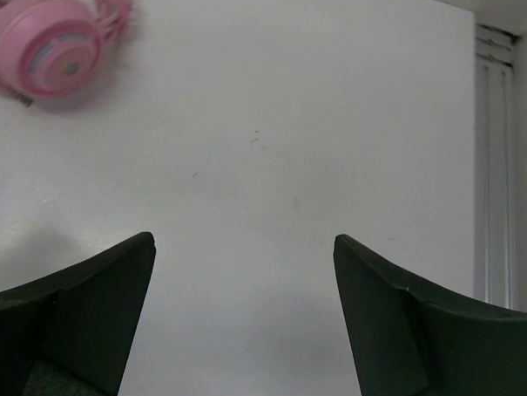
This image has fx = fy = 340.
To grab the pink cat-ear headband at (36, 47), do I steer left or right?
Left
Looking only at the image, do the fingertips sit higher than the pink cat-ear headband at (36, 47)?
No
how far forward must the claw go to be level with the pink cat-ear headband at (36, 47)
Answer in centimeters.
20.1 centimeters
